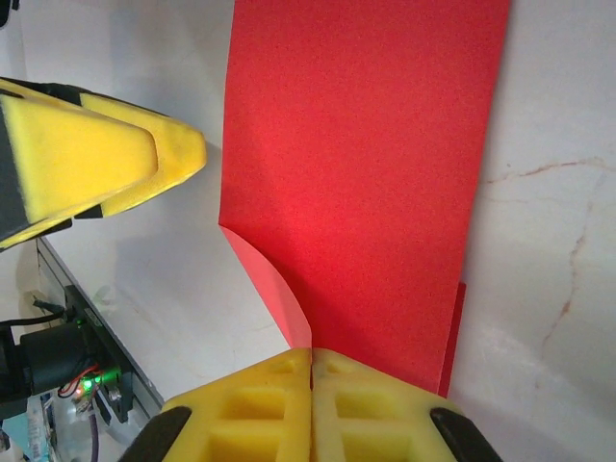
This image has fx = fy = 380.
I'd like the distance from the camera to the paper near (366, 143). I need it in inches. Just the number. 4.9
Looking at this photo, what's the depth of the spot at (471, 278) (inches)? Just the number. 4.3
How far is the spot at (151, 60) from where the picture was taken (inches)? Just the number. 9.3
